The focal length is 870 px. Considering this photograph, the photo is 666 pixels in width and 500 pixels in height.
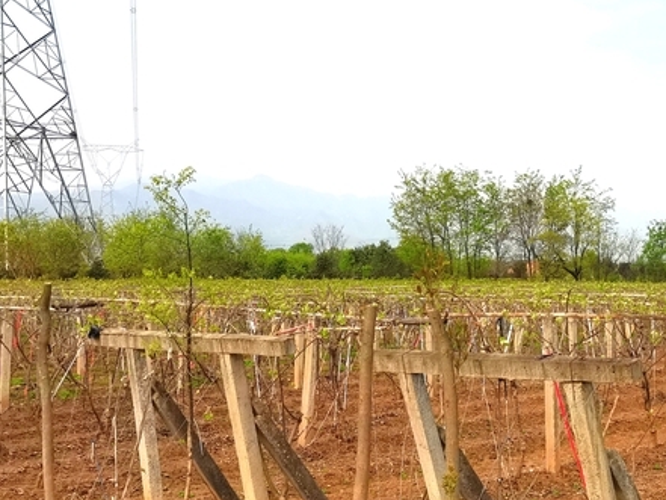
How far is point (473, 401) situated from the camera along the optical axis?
13.1 m

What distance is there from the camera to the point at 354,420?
13.4 meters

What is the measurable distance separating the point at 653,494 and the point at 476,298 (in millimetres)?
6658

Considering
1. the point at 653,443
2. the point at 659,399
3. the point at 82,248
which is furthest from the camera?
the point at 82,248

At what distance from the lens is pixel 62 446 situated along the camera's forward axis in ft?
39.6

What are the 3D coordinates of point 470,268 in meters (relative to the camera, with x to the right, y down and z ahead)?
(5.19, 0.69, 32.33)

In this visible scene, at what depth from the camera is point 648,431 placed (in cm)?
1192

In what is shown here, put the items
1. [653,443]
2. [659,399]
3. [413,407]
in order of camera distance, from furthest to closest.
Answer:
1. [659,399]
2. [653,443]
3. [413,407]

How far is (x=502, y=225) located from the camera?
150 ft

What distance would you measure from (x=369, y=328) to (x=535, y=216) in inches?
1400

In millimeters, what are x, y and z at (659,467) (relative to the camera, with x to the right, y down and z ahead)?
(3782, 2534, 9819)

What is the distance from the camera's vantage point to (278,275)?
135 ft

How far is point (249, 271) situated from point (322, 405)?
25.3 meters

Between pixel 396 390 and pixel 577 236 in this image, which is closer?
pixel 396 390

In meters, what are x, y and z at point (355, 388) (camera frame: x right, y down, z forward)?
(0.49, 2.54, 16.45)

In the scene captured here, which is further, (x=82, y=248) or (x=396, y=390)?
(x=82, y=248)

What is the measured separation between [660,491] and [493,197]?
38545 millimetres

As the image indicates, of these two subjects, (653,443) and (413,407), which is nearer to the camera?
(413,407)

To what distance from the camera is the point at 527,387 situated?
632 inches

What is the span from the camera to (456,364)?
4.47m

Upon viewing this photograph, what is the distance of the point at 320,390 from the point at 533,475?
7291 millimetres

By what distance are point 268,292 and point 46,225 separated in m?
20.7

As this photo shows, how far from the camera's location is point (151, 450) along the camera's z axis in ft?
23.3
